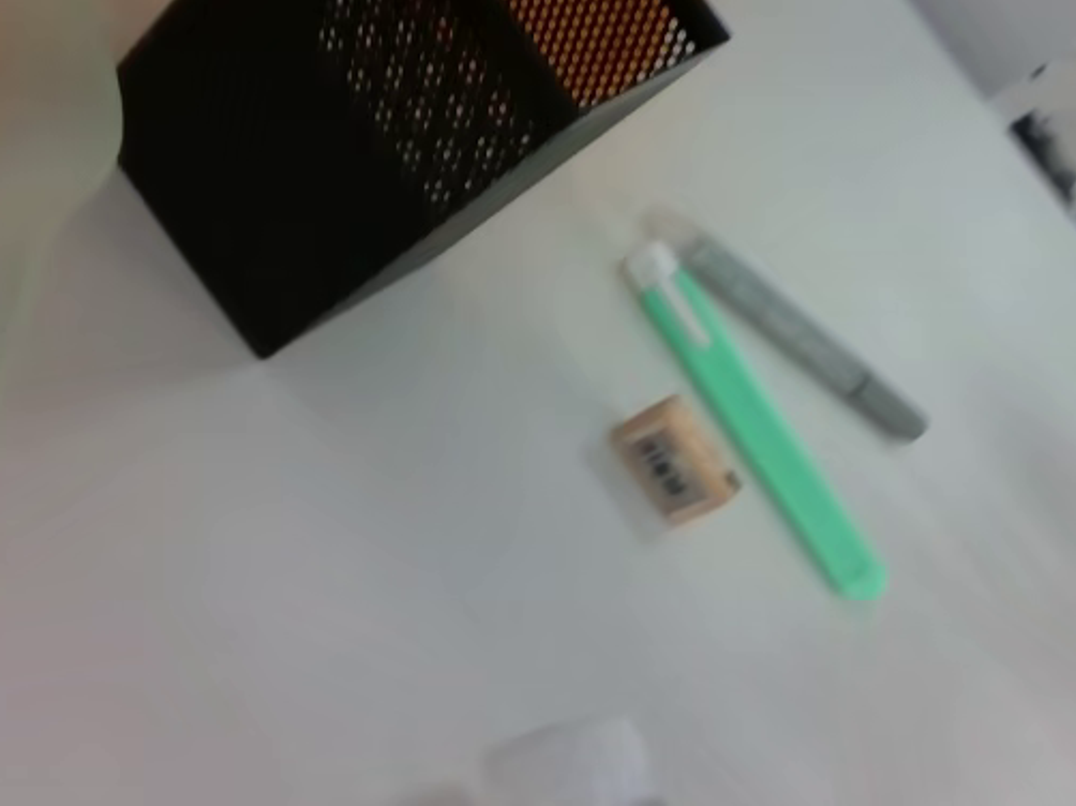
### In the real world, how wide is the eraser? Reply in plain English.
About 25 mm, judging by the image.

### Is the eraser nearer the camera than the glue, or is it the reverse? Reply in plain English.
The eraser is closer.

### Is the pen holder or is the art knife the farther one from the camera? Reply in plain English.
The art knife is more distant.

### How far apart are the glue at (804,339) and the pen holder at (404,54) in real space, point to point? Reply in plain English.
It comes to 237 mm.

